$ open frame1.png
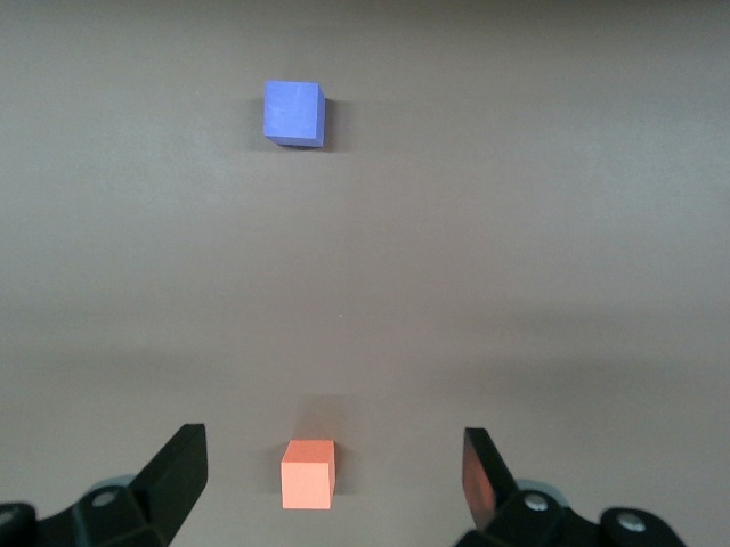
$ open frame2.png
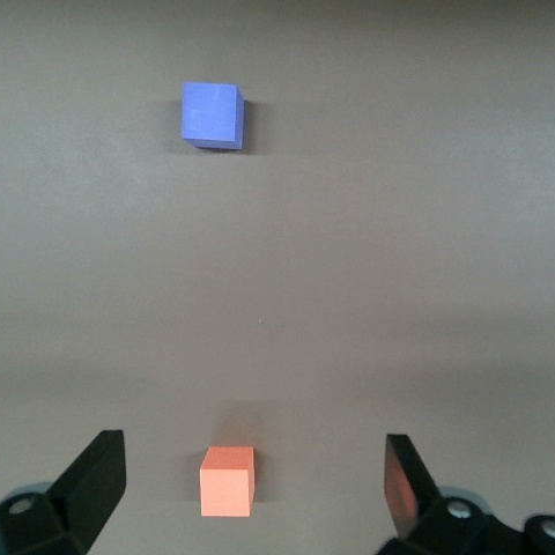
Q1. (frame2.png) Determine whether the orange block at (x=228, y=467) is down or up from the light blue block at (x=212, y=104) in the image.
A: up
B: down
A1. B

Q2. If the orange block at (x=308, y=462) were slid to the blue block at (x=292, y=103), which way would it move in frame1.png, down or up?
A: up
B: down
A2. A

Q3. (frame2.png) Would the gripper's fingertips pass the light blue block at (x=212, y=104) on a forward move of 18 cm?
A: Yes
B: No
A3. B

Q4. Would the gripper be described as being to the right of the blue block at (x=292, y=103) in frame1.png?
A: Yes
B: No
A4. A

